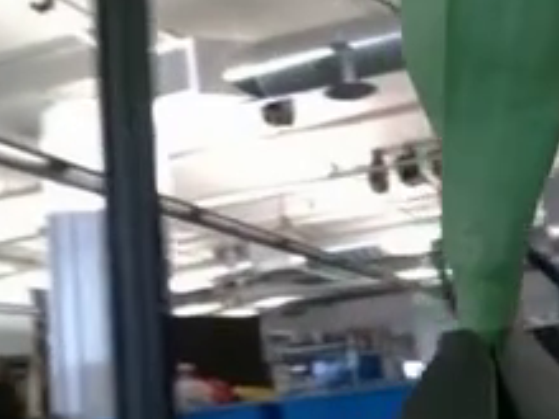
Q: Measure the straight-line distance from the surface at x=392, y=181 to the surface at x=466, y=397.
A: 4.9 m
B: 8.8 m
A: A
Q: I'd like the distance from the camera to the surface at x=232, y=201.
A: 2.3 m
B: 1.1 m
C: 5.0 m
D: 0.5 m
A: C
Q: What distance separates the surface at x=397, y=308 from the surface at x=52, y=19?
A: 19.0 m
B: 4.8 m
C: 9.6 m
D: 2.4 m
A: D
